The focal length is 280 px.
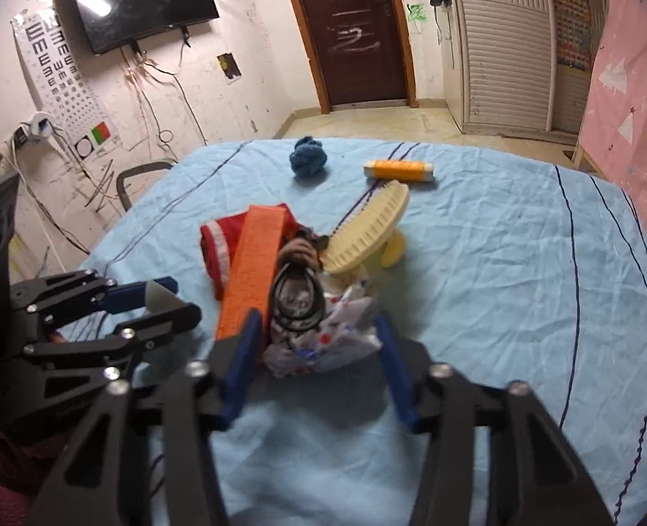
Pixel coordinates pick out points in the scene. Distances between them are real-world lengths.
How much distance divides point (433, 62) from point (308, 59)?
110.4cm

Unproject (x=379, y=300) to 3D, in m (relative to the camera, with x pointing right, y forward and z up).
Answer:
(0.031, 0.150, -0.021)

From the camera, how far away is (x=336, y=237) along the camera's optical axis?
0.153 m

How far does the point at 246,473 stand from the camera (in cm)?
9.9

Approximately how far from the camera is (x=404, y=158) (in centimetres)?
23.5

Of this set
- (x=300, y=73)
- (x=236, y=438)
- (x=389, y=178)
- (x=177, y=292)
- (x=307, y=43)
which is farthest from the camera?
(x=300, y=73)

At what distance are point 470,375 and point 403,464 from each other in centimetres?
5.2

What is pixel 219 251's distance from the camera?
0.162 meters

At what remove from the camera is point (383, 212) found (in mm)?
137

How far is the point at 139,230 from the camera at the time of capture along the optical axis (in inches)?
10.43

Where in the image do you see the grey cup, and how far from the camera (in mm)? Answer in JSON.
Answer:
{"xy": [158, 295], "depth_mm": 144}

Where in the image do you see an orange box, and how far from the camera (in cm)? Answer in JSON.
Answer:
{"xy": [255, 265], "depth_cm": 13.3}

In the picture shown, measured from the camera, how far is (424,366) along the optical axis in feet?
0.265

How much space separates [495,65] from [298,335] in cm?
206.4

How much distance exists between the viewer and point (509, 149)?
4.813 feet

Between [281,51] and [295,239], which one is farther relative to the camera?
[281,51]

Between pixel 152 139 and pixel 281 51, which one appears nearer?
pixel 152 139

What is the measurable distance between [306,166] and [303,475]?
0.758 feet

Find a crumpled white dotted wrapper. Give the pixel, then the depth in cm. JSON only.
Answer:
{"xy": [327, 342], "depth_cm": 11.1}

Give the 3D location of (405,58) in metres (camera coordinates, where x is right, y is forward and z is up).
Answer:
(0.712, 1.796, 1.716)
